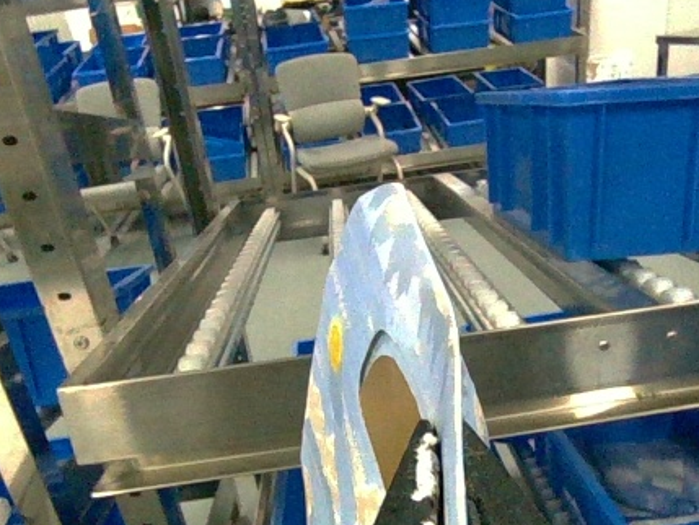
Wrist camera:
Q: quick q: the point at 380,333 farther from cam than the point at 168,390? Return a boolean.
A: False
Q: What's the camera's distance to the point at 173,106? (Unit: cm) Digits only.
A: 119.3
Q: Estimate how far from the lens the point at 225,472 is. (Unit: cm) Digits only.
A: 56.4
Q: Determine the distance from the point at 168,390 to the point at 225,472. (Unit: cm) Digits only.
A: 9.1
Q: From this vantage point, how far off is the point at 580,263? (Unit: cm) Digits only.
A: 68.8
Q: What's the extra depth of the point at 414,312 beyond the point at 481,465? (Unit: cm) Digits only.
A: 3.2
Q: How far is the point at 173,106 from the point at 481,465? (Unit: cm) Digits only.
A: 119.7
